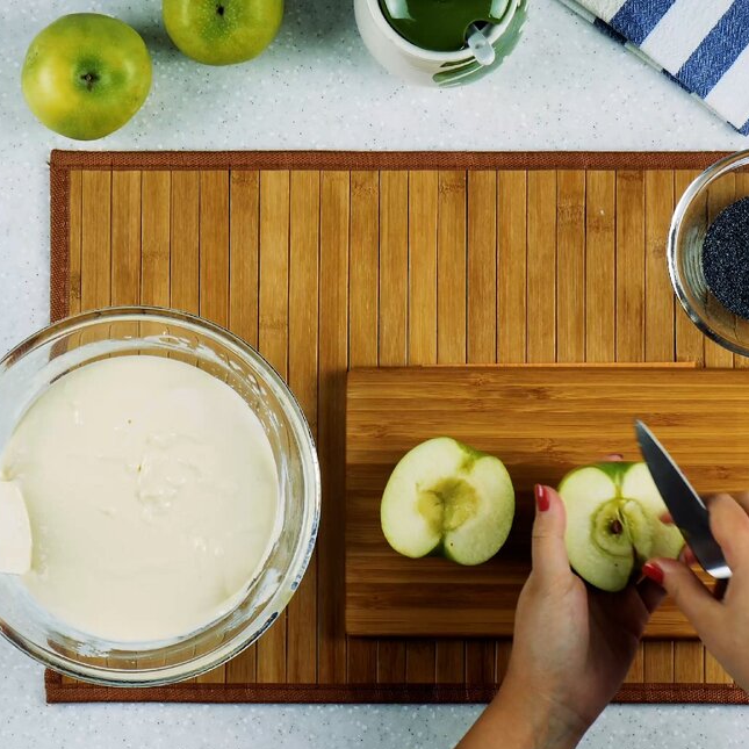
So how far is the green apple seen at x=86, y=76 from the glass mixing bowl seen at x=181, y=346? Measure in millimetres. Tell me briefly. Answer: Straight line: 155 mm.
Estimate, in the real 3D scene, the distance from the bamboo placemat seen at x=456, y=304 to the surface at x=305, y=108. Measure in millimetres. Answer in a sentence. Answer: My estimate is 145 mm.
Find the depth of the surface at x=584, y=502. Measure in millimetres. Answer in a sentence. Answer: Its depth is about 646 mm.
